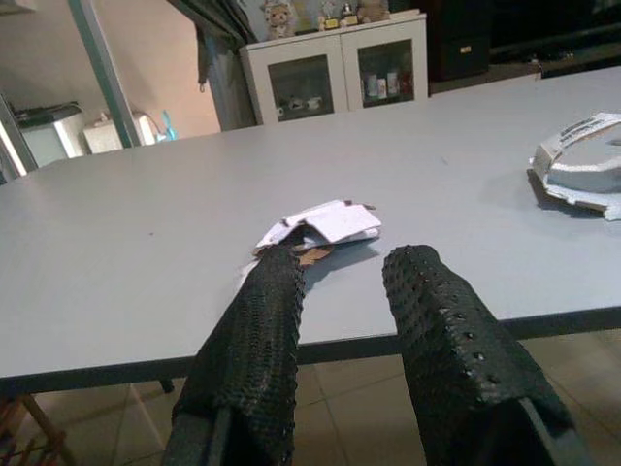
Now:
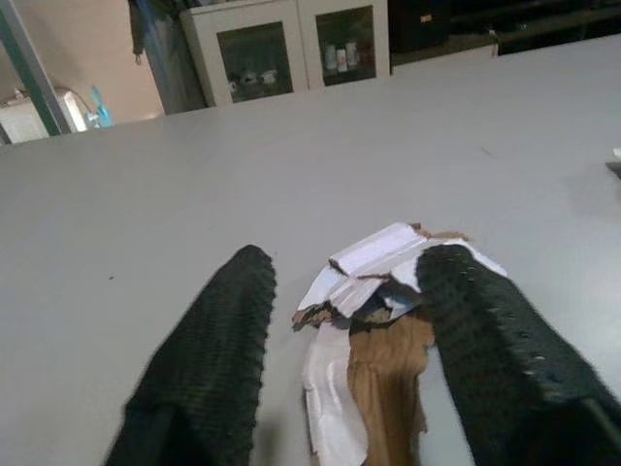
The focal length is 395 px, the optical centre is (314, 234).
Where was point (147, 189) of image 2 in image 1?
[185, 185]
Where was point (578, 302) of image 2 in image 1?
hidden
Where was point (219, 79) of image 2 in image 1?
[268, 103]
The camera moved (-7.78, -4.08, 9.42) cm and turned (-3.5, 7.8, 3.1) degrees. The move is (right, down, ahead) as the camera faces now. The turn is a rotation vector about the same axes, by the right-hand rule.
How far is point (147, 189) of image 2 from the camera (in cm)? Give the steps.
Match in image 1: (185, 185)
Lens distortion: small
Corrected for the turn = (185, 185) rotated by (3.5, -7.8, -3.1) degrees = (117, 166)
Disparity in x = 117 - 147 = -30 px
Pixels from centre = 117 - 314 = -197 px
Depth = (focal length · move right - pixels from centre · move ahead) / disparity = (395 · (-7.78) - (-197) · 9.42) / (-30) = (-3073.1 - (-1855.74)) / (-30) = -1217.36 / (-30) = 40.6 cm
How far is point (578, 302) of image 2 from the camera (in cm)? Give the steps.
Match in image 1: hidden, so can't triangulate
Estimated depth ≈ 19.4 cm
